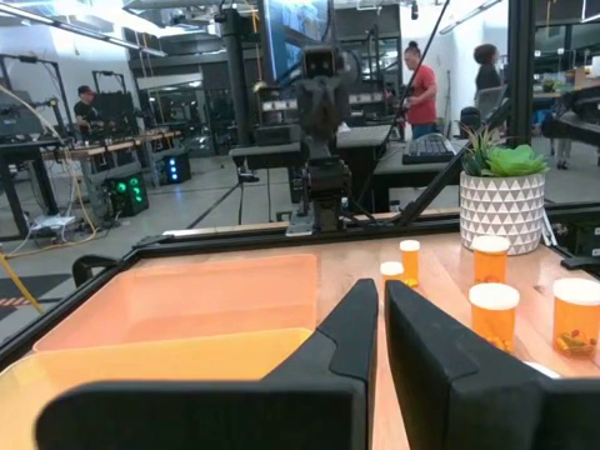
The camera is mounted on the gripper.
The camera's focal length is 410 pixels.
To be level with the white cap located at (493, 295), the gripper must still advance 238 millimeters.
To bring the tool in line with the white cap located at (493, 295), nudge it right.
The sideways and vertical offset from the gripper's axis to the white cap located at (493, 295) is 128 millimeters right and 133 millimeters down.
